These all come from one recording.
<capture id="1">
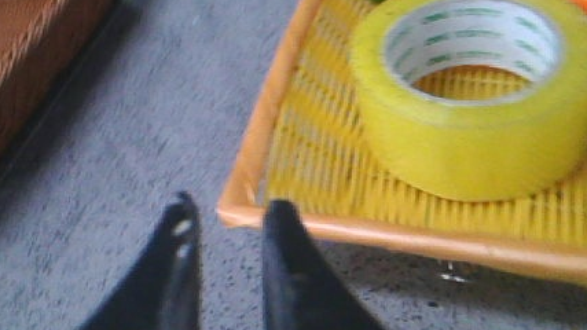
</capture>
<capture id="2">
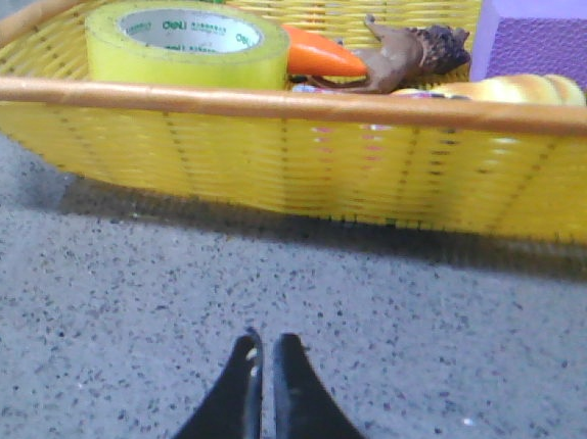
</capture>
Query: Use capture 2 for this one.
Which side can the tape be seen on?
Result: left
